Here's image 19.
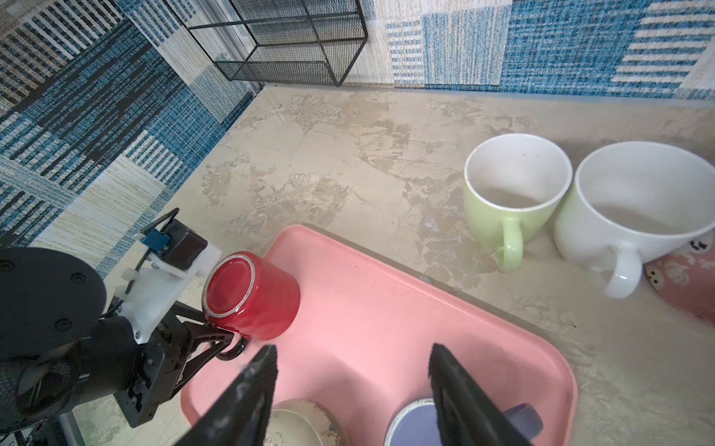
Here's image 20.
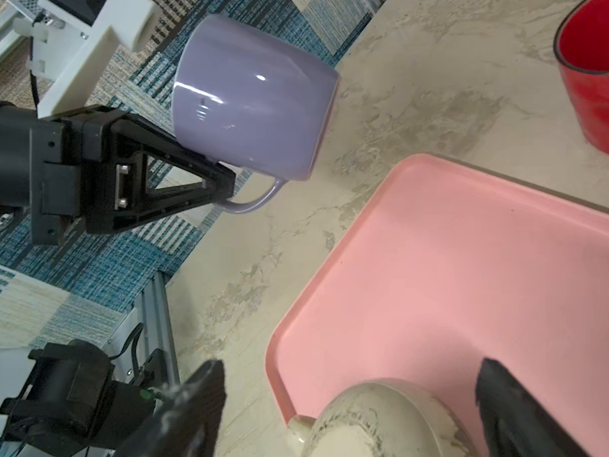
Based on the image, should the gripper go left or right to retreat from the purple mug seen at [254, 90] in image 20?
right
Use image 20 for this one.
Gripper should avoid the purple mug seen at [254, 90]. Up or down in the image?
down
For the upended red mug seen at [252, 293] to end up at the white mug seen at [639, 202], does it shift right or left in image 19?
right
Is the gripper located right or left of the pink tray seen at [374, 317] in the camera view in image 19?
left
